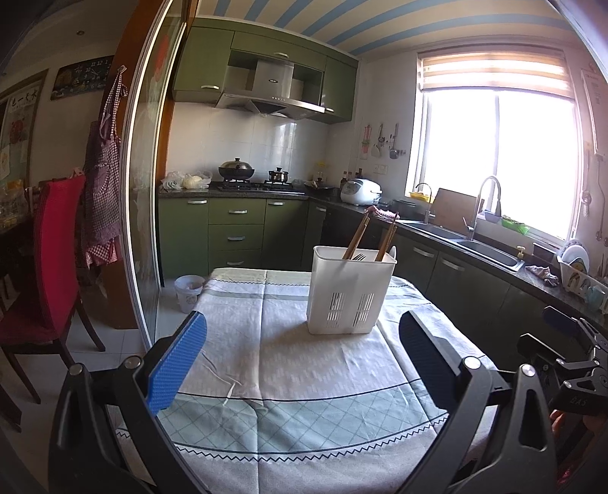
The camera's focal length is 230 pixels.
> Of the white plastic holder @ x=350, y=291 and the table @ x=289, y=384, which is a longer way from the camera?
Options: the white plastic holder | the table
the white plastic holder
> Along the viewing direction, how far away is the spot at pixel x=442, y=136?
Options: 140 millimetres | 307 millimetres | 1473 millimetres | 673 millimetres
1473 millimetres
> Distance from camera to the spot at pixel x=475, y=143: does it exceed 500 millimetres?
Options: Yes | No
Yes
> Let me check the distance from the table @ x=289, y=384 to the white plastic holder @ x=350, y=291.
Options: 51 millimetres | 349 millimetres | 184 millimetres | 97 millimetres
184 millimetres
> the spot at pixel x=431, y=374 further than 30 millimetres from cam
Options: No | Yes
Yes
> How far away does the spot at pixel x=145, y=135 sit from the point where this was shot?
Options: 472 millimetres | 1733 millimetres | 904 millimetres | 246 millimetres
904 millimetres
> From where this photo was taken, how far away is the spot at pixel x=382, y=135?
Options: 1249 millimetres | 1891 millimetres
1891 millimetres
